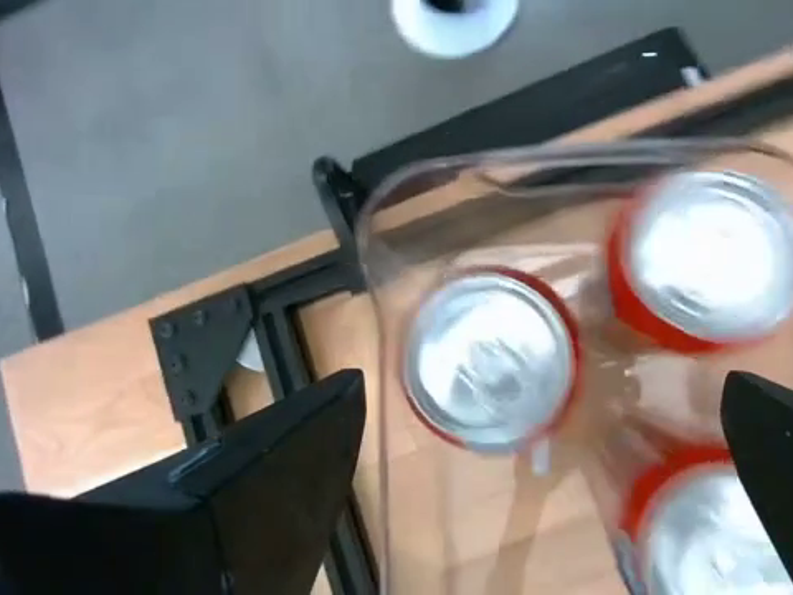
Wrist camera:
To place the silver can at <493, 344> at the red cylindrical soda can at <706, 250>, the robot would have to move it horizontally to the right in the image.
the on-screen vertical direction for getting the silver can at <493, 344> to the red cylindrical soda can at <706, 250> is up
